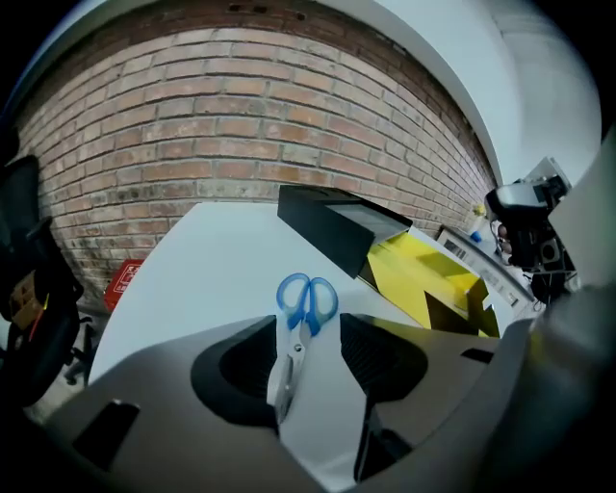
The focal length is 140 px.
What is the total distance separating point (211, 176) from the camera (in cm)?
33.6

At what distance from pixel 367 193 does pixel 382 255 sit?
1.118 feet

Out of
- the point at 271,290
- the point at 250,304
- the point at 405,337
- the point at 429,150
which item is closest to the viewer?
the point at 405,337

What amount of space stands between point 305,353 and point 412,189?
76.3 centimetres

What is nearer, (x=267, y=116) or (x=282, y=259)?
(x=282, y=259)

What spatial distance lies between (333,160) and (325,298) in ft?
1.373

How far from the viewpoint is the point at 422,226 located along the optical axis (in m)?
0.754

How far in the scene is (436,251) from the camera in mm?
254

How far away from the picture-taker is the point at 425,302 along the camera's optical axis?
0.456ft

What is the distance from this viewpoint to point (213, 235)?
23.7cm

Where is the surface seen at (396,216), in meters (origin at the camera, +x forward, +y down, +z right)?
(0.309, -0.070, 0.205)

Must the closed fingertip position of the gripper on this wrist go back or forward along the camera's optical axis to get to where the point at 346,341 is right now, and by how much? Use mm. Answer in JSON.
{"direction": "back", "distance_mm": 25}

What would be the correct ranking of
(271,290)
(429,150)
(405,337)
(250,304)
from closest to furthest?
(405,337)
(250,304)
(271,290)
(429,150)

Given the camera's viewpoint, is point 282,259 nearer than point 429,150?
Yes

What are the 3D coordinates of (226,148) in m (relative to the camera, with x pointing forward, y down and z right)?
(0.312, -0.257, -0.217)

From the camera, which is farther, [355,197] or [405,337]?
[355,197]

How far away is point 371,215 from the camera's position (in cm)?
30.1

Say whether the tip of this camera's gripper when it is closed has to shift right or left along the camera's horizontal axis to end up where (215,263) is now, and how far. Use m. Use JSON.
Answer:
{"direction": "left", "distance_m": 0.140}

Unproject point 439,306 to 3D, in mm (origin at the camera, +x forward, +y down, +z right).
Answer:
(127, 70, 151)

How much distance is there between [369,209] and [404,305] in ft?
0.816

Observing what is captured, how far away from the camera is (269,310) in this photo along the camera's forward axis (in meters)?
0.143

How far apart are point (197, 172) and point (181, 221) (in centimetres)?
16.2

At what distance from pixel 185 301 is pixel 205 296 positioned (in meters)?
0.024

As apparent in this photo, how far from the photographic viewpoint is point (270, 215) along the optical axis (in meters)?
0.355

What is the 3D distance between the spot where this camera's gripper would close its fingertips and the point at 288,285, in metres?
0.073

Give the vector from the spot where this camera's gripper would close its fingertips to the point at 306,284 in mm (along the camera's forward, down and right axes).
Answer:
(70, -4, -11)

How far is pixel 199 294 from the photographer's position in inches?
5.45
